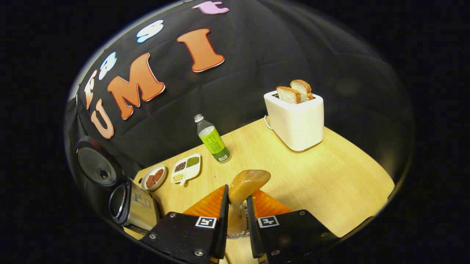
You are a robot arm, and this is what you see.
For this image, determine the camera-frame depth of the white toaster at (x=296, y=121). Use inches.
10.0 in.
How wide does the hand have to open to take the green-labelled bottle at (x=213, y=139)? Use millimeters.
60 mm.
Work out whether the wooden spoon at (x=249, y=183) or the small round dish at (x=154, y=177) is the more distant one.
The small round dish.
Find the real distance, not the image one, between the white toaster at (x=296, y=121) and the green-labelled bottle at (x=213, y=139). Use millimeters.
249 mm.
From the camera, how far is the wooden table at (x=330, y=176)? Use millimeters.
204 mm.
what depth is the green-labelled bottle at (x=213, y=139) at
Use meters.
0.360 m.
